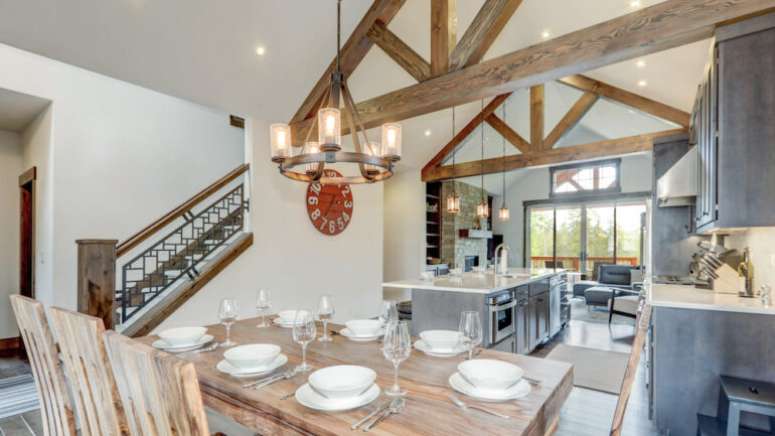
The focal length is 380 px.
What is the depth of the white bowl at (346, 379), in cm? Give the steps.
Edges: (307, 381), (375, 381)
Real span ≈ 22.9 cm
Apparent span = 375 - 307 = 68 px
Depth = focal length · real span / apparent span = 380 · 22.9 / 68 = 128.0 cm
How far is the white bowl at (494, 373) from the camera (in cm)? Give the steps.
Edges: (457, 371), (523, 376)
Real span ≈ 23.8 cm
Apparent span = √((523 - 457)² + (376 - 371)²) = 66 px
Depth = focal length · real span / apparent span = 380 · 23.8 / 66 = 137.0 cm
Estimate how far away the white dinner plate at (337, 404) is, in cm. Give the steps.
Edges: (294, 396), (378, 396)
Real span ≈ 26.7 cm
Apparent span = 378 - 294 = 84 px
Depth = focal length · real span / apparent span = 380 · 26.7 / 84 = 120.8 cm
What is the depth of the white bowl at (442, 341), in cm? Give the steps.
Edges: (420, 339), (460, 340)
Real span ≈ 18.4 cm
Apparent span = √((460 - 420)² + (340 - 339)²) = 40 px
Depth = focal length · real span / apparent span = 380 · 18.4 / 40 = 174.8 cm
